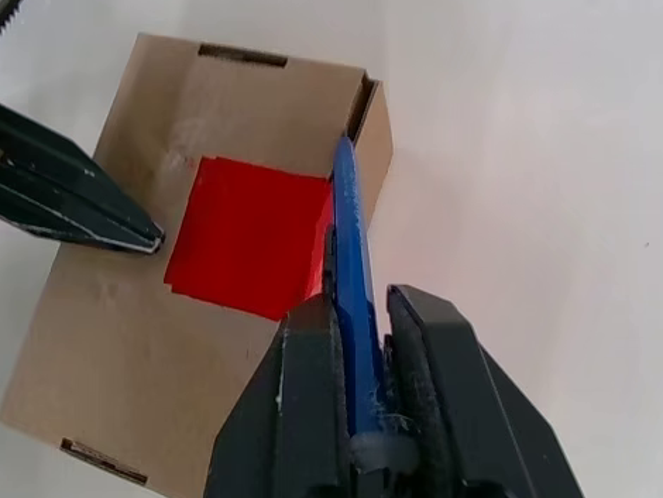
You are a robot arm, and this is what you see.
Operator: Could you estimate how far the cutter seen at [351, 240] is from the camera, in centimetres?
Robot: 10.3cm
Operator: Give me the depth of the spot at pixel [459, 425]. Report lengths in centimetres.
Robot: 6.2cm
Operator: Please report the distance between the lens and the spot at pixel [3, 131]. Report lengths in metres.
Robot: 0.168m
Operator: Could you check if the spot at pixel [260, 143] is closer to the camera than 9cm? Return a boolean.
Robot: False
